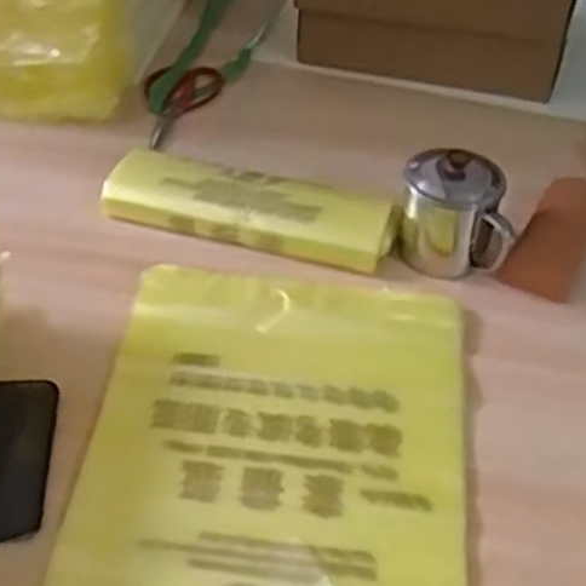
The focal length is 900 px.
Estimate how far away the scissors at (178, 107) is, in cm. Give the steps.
Opposite edges: (148, 147), (224, 79)
Actual size across the view ≈ 12.9 cm
Apparent size = √((224 - 148)² + (147 - 79)²) = 102 px
Depth = focal length · actual size / apparent size = 900 · 12.9 / 102 = 113.8 cm
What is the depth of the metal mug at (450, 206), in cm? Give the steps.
Opposite edges: (456, 148), (456, 278)
Actual size across the view ≈ 12.7 cm
Apparent size = 278 - 148 = 130 px
Depth = focal length · actual size / apparent size = 900 · 12.7 / 130 = 87.9 cm
